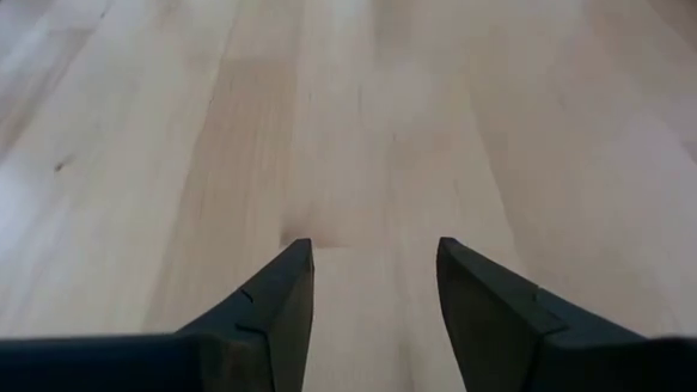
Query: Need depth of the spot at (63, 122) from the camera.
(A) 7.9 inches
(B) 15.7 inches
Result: (A)
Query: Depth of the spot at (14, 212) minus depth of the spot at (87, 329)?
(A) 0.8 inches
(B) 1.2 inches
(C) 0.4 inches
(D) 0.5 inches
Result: (B)
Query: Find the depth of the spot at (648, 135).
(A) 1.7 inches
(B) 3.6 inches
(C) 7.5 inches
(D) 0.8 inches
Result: (C)
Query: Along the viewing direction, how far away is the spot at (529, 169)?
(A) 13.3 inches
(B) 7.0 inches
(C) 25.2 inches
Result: (B)
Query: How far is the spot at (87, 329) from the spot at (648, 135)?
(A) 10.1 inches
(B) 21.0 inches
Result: (A)
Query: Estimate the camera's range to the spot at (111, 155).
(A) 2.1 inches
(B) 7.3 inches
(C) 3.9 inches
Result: (B)
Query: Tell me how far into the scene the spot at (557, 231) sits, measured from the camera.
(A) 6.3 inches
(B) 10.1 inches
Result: (A)
